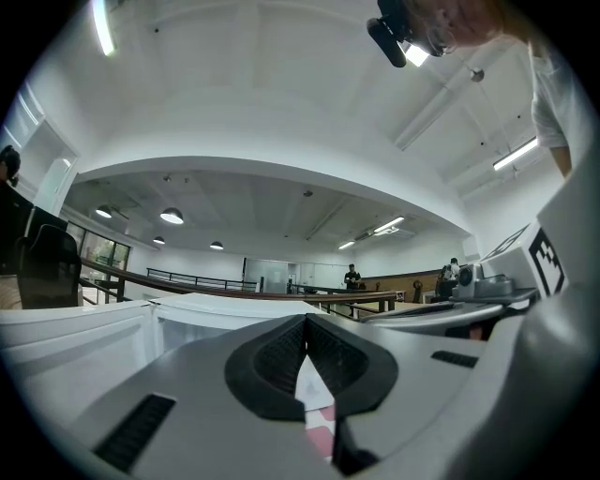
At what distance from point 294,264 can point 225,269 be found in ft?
9.301

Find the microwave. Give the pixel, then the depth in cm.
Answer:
[187, 309], 23.0 cm

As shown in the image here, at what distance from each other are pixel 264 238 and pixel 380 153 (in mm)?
5011

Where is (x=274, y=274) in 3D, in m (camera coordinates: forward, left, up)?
(5.607, 1.116, -1.271)

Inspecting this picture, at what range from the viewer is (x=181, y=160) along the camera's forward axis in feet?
3.432

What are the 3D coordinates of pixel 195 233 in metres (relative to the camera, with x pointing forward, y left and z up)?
(5.171, 4.501, 0.388)

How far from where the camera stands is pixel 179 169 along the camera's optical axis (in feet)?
3.737

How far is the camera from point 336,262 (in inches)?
236.48

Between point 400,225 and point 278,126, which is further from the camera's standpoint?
point 400,225

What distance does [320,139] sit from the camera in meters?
1.503

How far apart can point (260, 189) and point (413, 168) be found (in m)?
3.484

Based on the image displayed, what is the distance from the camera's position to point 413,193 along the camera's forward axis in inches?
67.17

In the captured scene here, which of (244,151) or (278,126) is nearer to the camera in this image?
(244,151)

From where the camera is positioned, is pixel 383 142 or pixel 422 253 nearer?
pixel 383 142

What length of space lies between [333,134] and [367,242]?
192.35 inches

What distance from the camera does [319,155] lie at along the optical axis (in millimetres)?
1405

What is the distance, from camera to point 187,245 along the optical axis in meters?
4.996

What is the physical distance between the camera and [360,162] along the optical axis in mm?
1555
